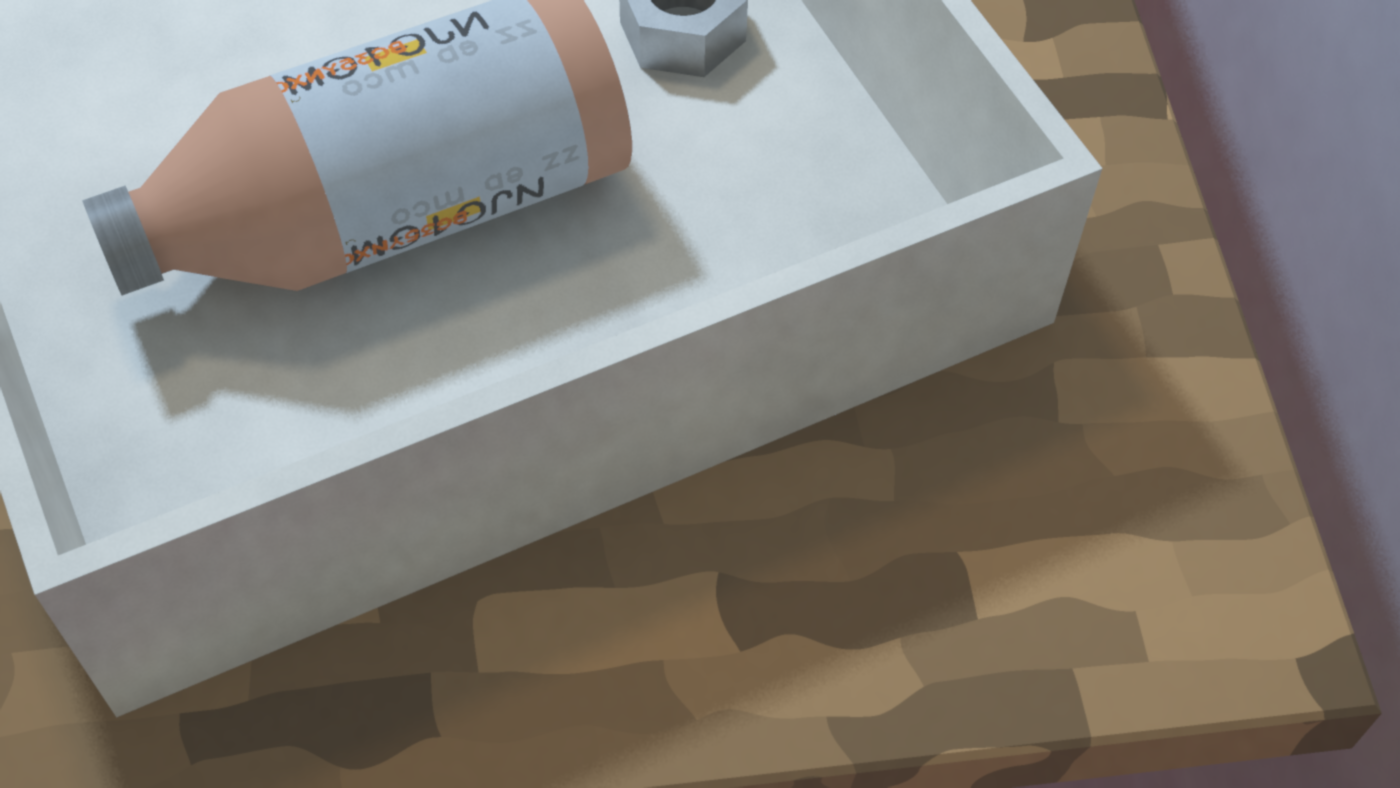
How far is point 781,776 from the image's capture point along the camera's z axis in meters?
0.485

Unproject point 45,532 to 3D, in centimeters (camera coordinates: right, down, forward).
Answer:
(-15.8, 3.3, 43.6)

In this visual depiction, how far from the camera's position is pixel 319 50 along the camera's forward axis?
0.618m

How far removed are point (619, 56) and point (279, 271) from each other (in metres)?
0.152

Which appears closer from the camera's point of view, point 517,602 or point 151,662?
point 151,662

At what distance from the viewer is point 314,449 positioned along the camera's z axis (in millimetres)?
533

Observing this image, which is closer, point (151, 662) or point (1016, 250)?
point (151, 662)

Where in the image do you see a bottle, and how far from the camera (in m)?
(377, 150), 0.523 m

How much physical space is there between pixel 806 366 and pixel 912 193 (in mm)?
102

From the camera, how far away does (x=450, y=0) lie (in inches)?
24.87

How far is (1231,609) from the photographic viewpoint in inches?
20.19

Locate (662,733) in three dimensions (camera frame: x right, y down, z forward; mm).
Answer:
(-10, 92, 490)

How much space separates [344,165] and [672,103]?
0.431 feet

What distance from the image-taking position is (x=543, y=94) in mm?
536

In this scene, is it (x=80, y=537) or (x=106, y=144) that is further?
(x=106, y=144)

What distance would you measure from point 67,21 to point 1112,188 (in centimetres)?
36.0

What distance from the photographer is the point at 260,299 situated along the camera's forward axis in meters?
0.562

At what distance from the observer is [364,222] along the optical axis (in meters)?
0.529
